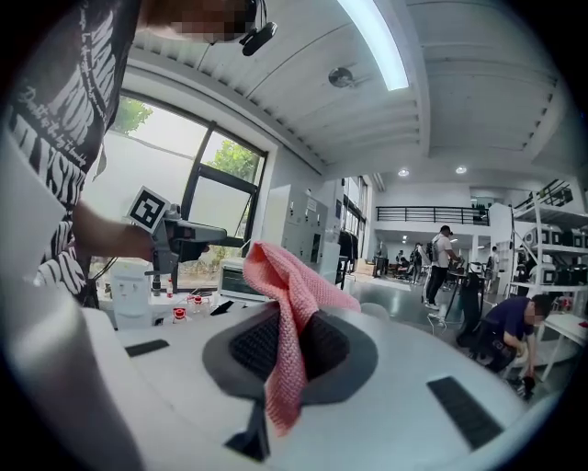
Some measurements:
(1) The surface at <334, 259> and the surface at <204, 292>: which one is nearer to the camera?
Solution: the surface at <204, 292>
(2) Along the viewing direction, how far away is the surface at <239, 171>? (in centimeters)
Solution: 177 cm
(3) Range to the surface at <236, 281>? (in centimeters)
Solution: 89 cm
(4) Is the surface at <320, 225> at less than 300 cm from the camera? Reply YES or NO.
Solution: YES
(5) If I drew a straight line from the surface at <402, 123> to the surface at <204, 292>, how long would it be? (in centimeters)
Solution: 323 cm
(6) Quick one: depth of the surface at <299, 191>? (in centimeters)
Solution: 160 cm
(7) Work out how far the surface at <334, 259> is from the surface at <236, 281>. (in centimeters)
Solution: 177 cm
